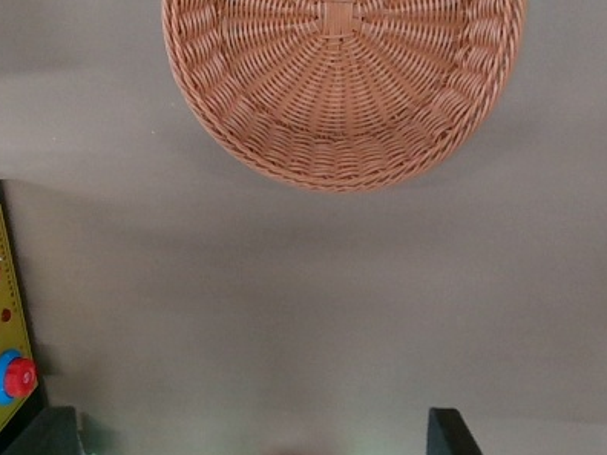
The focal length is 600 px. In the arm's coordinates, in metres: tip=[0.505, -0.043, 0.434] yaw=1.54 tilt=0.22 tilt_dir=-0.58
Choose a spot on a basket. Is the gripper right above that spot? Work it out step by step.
Basket: pixel (344, 13)
Where the gripper would land: (337, 128)
Error right in the picture ≈ 0.005 m
Error up in the picture ≈ 0.103 m
Picture right, in the arm's axes = (cos(yaw), sin(yaw)) = (cos(1.54), sin(1.54)) = (0.031, 1.000)
Picture up, in the arm's axes = (-sin(yaw), cos(yaw)) = (-1.000, 0.031)
Move = error right × picture right + error up × picture up = 0.005 × (0.031, 1.000) + 0.103 × (-1.000, 0.031) = (-0.103, 0.008) m
Goal = tip + move = (0.505, -0.043) + (-0.103, 0.008) = (0.402, -0.035) m
Distance to move = √((-0.103)² + 0.008²) = 0.103 m
Lined up (within 0.02 m)? 0.103 ≥ 0.02, so no
